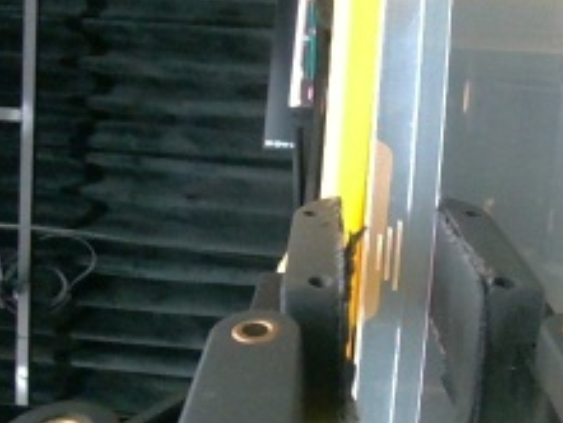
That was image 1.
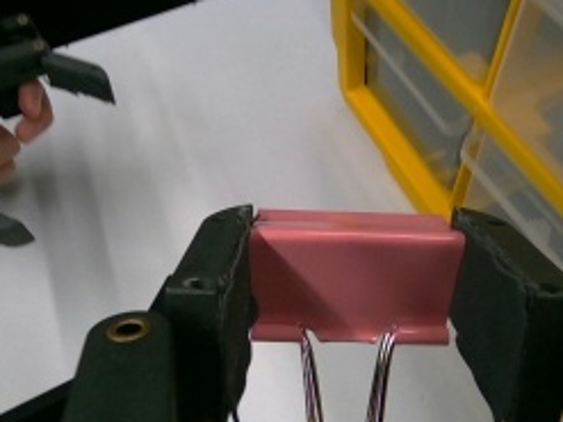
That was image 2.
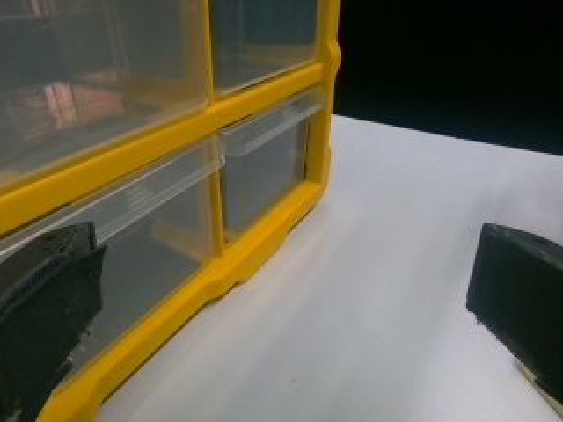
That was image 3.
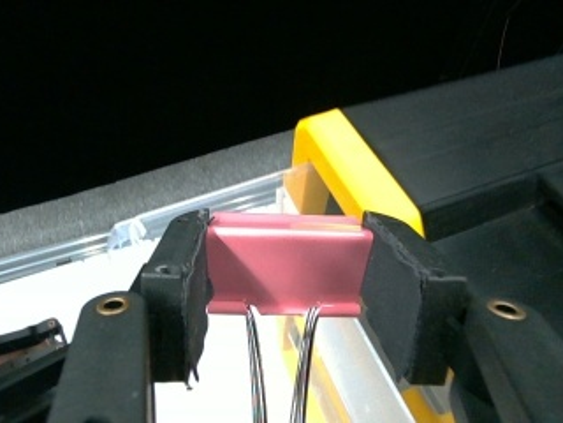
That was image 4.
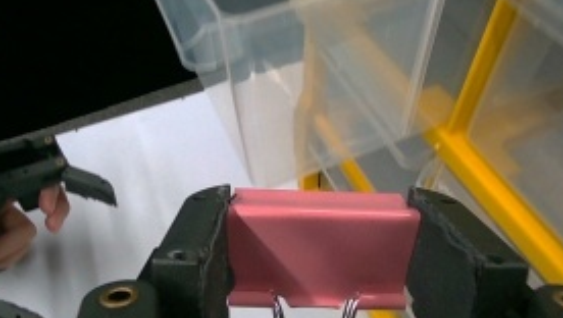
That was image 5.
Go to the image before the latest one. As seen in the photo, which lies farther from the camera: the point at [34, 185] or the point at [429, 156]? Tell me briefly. The point at [34, 185], I'd say.
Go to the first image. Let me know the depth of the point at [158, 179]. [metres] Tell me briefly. 2.03 meters from the camera.
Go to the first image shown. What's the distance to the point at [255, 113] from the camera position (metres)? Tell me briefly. Roughly 1.98 meters from the viewpoint.
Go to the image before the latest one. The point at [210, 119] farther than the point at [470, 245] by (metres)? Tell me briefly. Estimated 1.02 meters.
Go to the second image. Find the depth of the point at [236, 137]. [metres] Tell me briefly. Roughly 0.39 meters from the viewpoint.
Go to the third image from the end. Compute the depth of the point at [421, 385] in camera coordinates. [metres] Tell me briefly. Estimated at 0.20 meters.
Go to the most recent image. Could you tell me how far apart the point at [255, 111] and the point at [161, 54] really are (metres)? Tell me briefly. Around 1.15 meters.
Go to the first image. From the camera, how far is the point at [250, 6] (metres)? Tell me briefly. Maybe 1.95 meters.
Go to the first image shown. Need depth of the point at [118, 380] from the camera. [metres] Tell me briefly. Estimated at 2.10 meters.
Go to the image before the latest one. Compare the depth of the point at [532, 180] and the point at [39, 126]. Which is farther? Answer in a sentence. The more distant is the point at [39, 126].
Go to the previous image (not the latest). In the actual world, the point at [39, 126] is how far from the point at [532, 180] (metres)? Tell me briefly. About 1.11 meters apart.
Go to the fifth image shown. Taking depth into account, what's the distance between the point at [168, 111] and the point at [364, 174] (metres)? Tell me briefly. Estimated: 0.29 meters.
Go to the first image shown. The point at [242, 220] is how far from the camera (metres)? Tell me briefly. Looks like 2.02 meters.
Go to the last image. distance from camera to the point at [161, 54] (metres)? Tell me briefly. Roughly 1.22 meters from the viewpoint.
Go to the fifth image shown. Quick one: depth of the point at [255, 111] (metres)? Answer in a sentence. Its depth is about 0.15 meters.
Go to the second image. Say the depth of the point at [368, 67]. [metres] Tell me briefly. Looks like 0.35 meters.
